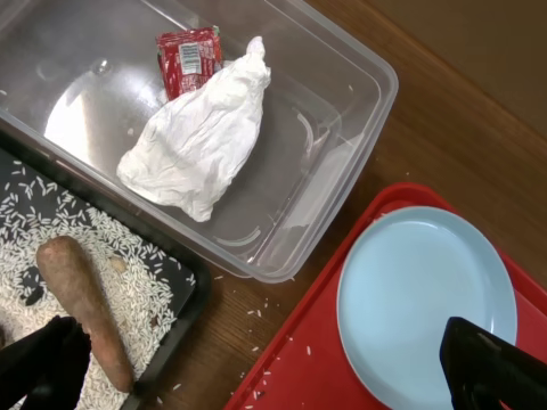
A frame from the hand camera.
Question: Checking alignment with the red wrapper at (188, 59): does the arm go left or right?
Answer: Left.

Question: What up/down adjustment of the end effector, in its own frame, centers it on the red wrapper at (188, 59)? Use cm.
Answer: 4.6 centimetres up.

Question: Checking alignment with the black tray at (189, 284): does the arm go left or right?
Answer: Left.

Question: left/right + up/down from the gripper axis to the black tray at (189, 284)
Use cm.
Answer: 6.2 centimetres left, 12.3 centimetres down.

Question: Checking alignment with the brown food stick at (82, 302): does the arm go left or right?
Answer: Left.

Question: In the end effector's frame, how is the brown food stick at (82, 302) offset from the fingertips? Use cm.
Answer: 13.1 centimetres left, 10.7 centimetres down, 13.7 centimetres forward.

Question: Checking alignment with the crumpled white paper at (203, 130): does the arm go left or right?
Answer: Left.

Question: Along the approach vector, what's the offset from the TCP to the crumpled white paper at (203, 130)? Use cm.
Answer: 22.5 centimetres.

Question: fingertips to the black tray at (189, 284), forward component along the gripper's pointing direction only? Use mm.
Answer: 179 millimetres.

